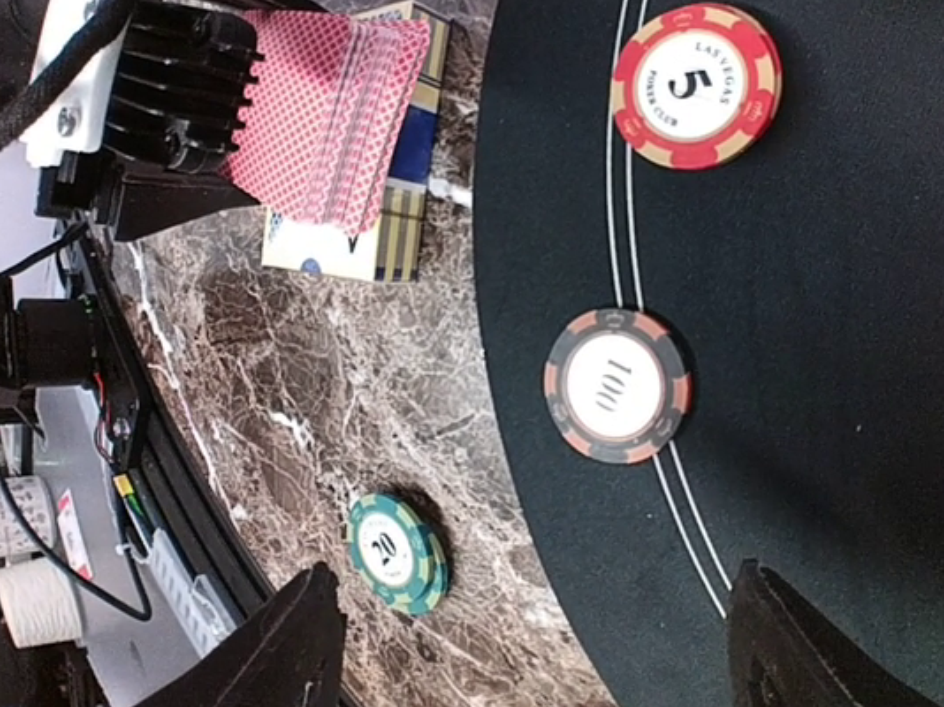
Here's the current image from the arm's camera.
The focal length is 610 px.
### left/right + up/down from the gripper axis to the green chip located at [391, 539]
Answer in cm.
4.8 left; 6.6 down

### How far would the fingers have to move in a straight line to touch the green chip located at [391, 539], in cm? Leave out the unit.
10.8

